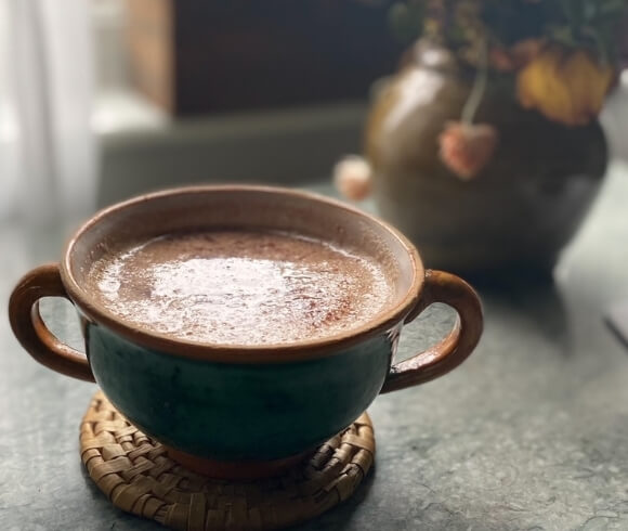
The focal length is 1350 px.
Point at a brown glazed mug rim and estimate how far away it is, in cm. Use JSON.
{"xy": [245, 350], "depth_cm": 43.0}
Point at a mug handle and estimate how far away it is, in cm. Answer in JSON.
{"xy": [450, 342], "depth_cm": 49.2}
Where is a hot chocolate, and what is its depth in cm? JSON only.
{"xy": [241, 286], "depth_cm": 49.4}
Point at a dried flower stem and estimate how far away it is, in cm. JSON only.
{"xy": [476, 87], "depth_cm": 62.7}
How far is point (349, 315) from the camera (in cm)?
47.8
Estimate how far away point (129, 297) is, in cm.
47.8
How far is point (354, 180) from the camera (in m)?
0.679
